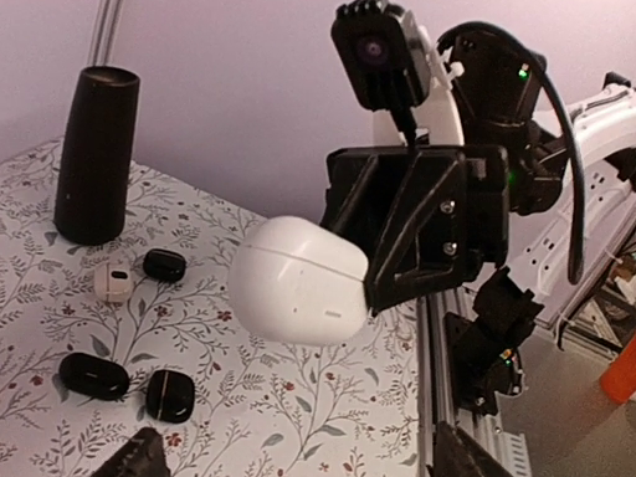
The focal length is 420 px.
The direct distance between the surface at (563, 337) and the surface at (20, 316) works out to 92 centimetres.
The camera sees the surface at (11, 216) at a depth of 46 centimetres.
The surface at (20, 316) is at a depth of 36 centimetres.
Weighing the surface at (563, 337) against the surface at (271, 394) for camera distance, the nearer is the surface at (271, 394).
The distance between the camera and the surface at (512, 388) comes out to 56 centimetres.
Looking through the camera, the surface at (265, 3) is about 60 centimetres away.
